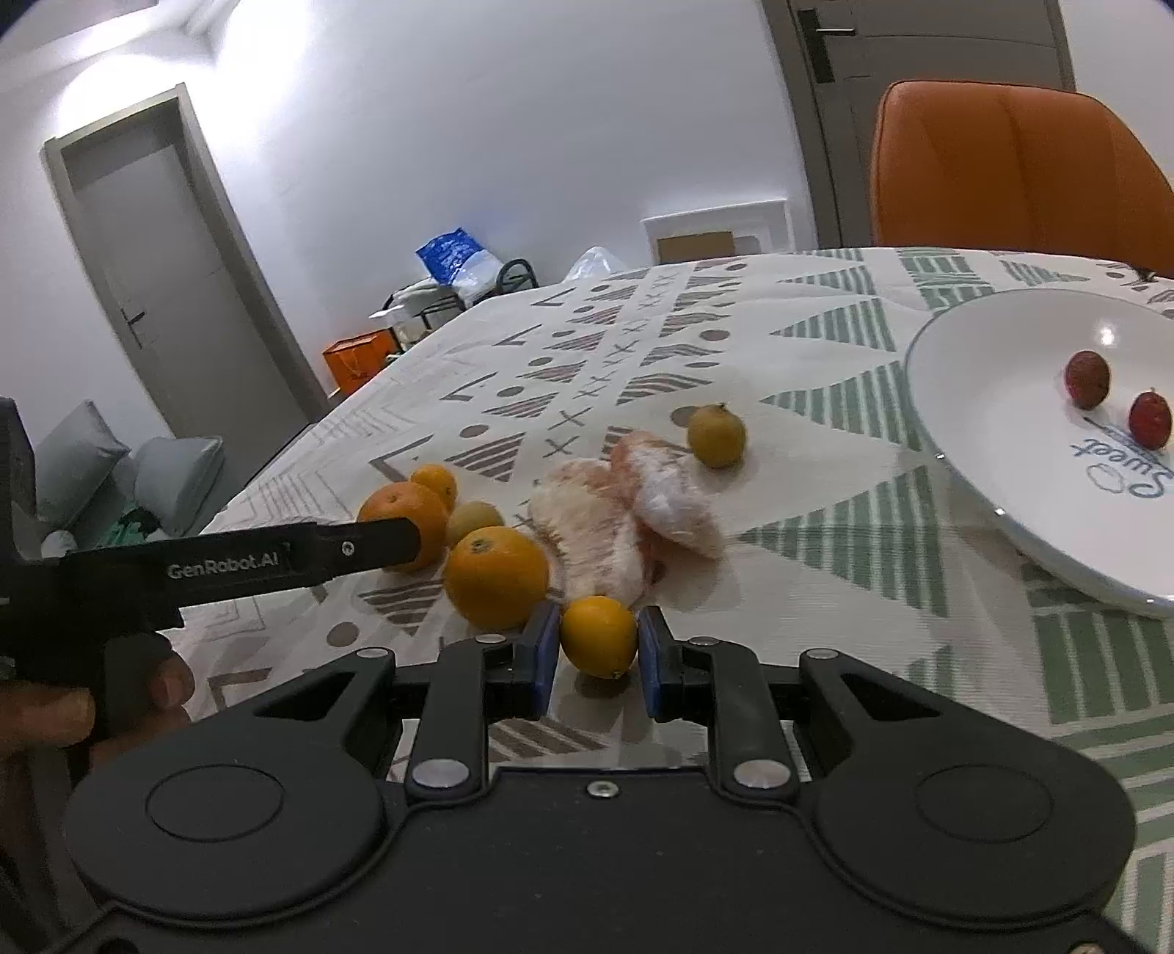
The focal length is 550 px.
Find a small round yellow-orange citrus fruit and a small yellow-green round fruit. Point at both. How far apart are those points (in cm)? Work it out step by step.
Small round yellow-orange citrus fruit: pixel (599, 634), depth ≈ 12.1 cm
Small yellow-green round fruit: pixel (715, 437), depth ≈ 21.8 cm
Offset in the image plane ≈ 7.0 cm
Depth offset = 21.8 − 12.1 = 9.7 cm
Straight-line distance = √(offset in the image plane² + depth offset²) = √(7.0² + 9.7²) = 12.0 cm
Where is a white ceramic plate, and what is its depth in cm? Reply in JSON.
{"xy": [976, 411], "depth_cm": 18.3}
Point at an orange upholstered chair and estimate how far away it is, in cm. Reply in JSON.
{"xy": [1013, 168], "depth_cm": 43.8}
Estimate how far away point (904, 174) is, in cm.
45.9
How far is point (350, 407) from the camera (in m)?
0.432
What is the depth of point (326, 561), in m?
0.151
